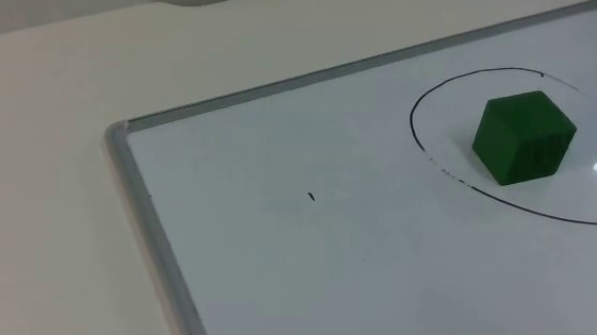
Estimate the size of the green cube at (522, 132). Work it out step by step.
Real size ≈ 6.9 cm
Endpoints: (515, 95), (532, 179)
Size in the image = √((532 − 515)² + (179 − 95)²) = 86 px
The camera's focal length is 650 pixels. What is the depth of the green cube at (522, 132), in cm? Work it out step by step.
Distance = focal length × real size / size in the image = 650 × 6.9 / 86 = 52.2 cm
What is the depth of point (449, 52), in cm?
65.5
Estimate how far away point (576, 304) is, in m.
0.454
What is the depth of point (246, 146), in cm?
56.7
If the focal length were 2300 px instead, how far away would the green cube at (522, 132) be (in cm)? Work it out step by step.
Distance = focal length × real size / size in the image = 2300 × 6.9 / 86 = 184.5 cm
